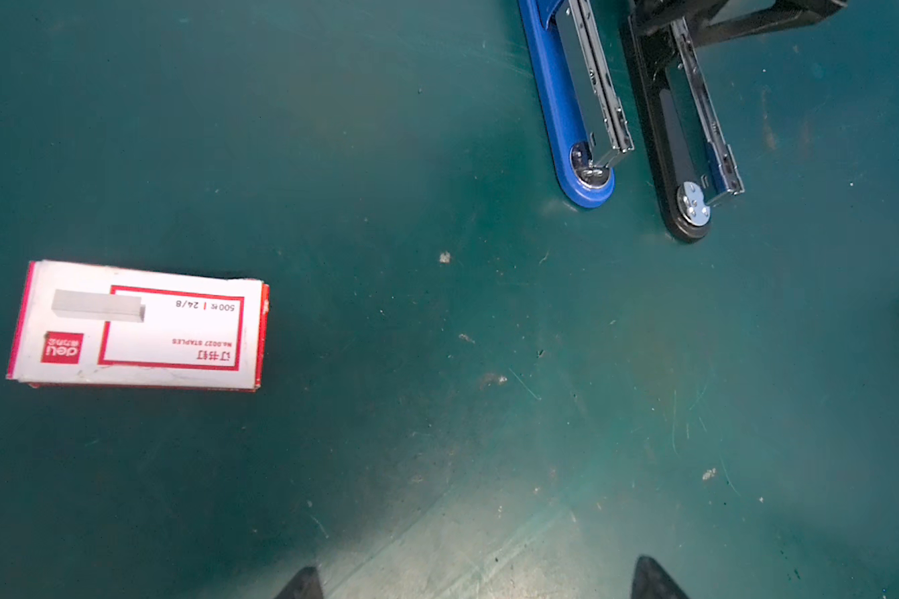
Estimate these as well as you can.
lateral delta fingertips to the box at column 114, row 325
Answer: 120 millimetres to the left.
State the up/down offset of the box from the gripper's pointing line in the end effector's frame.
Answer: 15 millimetres up.
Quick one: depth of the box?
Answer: 153 millimetres.
